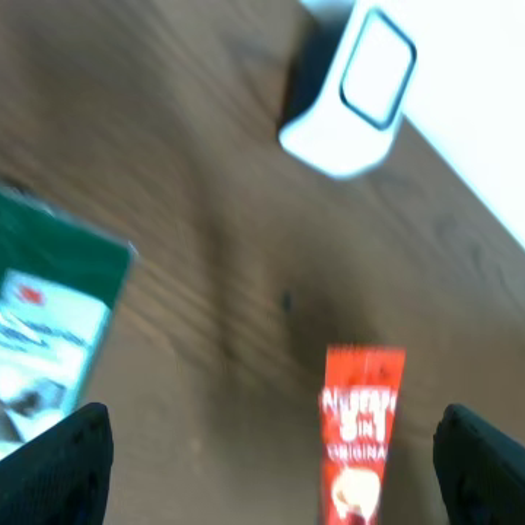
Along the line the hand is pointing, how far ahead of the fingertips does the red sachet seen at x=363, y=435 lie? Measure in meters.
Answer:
0.056
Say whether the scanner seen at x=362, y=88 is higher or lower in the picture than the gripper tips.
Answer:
Higher.
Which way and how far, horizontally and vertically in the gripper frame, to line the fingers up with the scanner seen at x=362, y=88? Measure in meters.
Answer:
right by 0.075, then up by 0.031
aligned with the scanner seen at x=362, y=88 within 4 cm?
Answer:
No.
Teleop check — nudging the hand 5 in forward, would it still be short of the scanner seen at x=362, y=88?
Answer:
Yes.
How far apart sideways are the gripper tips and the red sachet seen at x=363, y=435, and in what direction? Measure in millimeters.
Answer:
right by 35
